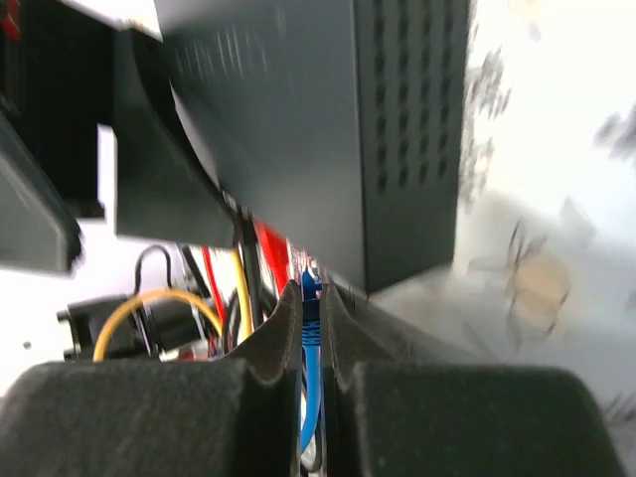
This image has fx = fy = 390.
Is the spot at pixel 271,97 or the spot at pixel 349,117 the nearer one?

the spot at pixel 349,117

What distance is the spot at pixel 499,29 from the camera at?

0.066 meters

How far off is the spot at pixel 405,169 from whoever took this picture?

0.075 meters

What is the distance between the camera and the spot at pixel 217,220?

0.153 meters

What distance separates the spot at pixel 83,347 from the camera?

0.384 meters

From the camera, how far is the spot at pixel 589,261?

0.064 meters

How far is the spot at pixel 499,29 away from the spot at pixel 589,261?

0.042 meters

